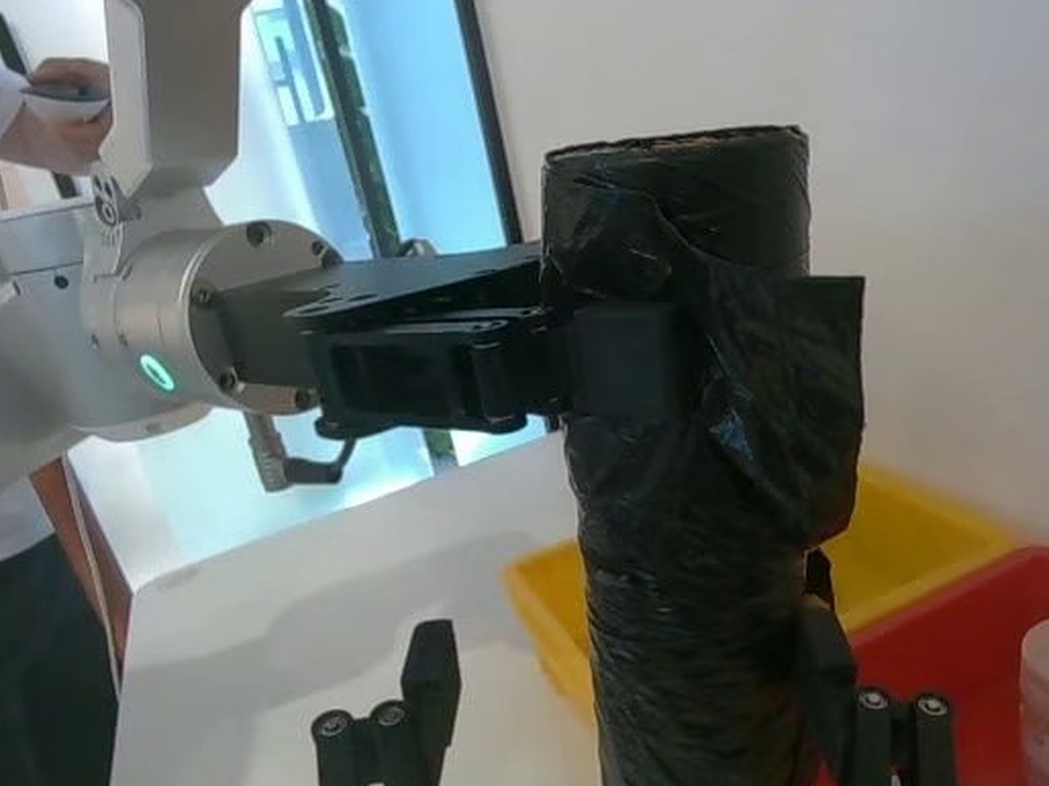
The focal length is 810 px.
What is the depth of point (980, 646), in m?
0.397
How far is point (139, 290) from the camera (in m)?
0.231
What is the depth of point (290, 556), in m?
0.703
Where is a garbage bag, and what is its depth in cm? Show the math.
Pixel: (705, 488)
Edge pixels: (574, 492), (858, 462)
Size in pixels = sqrt((858 - 574)^2 + (492 - 462)^2) = 286 px
Actual size ≈ 5.2 cm
Depth = focal length * actual size / size in pixels = 810 * 5.2 / 286 = 14.7 cm
